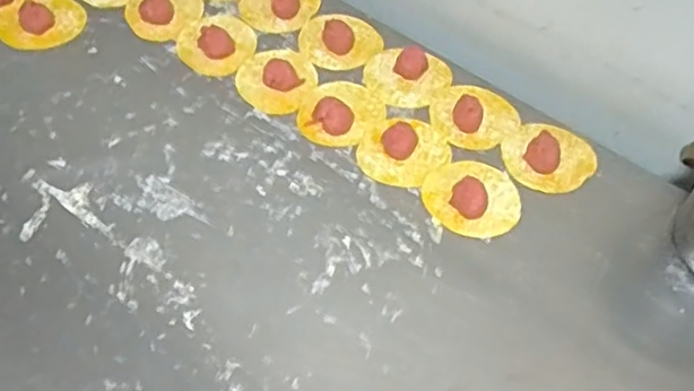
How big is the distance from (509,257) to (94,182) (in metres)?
0.376

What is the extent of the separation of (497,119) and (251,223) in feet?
0.886

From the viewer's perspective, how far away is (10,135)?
64.5cm

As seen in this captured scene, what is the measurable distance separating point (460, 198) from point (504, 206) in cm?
4.3

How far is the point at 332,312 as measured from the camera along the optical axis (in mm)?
562

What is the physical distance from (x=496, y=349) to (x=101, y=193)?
366 mm

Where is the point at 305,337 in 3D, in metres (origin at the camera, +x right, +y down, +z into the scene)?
(-0.033, 0.113, 0.549)

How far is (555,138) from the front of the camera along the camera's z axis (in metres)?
0.671

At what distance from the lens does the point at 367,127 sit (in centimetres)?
67.4

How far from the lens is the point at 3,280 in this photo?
1.834 feet

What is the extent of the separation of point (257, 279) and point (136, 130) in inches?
7.96

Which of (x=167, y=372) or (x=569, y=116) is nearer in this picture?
(x=167, y=372)

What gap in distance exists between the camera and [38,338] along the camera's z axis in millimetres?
534

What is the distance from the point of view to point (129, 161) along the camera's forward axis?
64.0 cm

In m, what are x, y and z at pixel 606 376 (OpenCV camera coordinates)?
(0.205, 0.144, 0.548)

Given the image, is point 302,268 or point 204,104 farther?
point 204,104

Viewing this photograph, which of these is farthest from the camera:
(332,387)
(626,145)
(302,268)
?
(626,145)

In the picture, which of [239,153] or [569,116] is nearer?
[239,153]

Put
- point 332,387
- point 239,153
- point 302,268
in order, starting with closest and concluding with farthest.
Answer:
point 332,387 < point 302,268 < point 239,153

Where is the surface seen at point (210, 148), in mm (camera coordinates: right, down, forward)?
(-128, -44, 651)

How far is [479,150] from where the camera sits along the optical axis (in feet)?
2.202

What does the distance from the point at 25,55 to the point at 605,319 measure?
0.608 m

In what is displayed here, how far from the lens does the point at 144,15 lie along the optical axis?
0.734m
